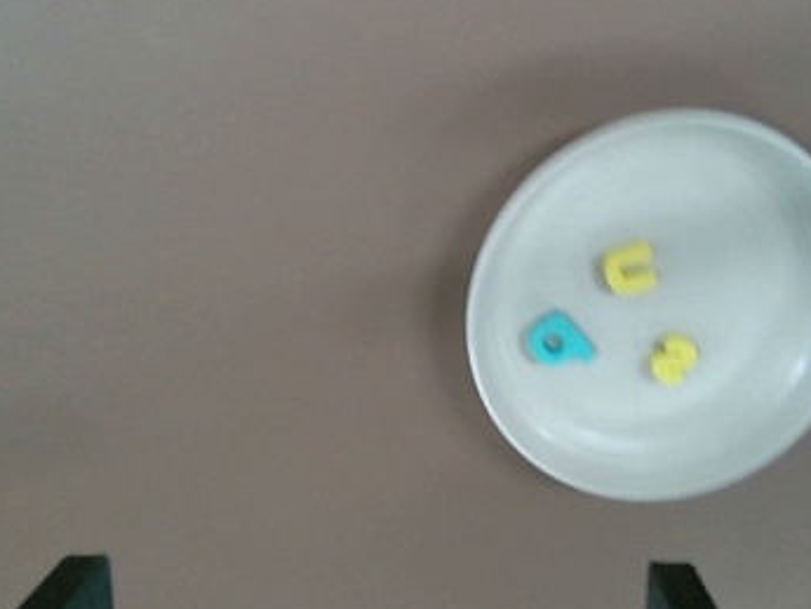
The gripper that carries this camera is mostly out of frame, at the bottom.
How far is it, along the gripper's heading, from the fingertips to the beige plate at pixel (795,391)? 0.301 m more.
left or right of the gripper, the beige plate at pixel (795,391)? Hmm, right.
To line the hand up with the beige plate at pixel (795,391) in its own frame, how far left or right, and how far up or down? Go 0.194 m to the right and 0.049 m down.
